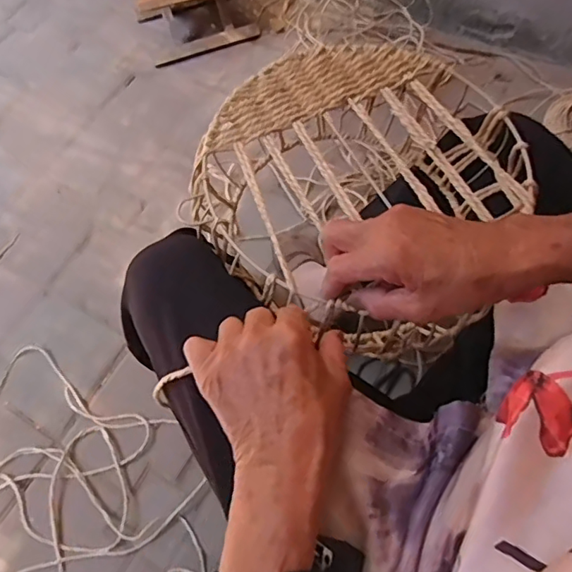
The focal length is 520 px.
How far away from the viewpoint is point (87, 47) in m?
1.307

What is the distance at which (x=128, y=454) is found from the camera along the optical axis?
32.83 inches

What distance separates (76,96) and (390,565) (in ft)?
4.109

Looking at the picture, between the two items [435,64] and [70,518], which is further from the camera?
[70,518]

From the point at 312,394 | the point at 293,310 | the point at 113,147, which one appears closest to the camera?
the point at 312,394

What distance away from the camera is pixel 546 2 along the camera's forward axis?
121.1 cm

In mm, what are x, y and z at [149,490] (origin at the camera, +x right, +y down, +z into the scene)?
(-209, 307, 814)

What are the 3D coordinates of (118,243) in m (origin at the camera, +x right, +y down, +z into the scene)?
(-0.330, -0.084, 1.006)

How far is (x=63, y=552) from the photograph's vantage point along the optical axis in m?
0.778

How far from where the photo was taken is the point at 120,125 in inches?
46.99

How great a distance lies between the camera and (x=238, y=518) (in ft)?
1.000

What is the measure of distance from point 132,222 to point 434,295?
83.7cm

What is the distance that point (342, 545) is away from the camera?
35.3 centimetres

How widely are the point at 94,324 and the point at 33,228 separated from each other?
287mm

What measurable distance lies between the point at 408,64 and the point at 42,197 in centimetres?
84.3

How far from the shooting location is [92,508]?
0.801 meters

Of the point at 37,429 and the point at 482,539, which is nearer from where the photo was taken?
the point at 482,539

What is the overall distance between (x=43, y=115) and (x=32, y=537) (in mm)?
893

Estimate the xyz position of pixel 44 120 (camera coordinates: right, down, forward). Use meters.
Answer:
(-0.576, -0.392, 1.169)

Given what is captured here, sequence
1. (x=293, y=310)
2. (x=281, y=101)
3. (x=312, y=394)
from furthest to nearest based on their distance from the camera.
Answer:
(x=281, y=101)
(x=293, y=310)
(x=312, y=394)

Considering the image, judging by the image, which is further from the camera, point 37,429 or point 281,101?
point 37,429

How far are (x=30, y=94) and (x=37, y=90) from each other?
23 millimetres

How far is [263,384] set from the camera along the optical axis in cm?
33.1
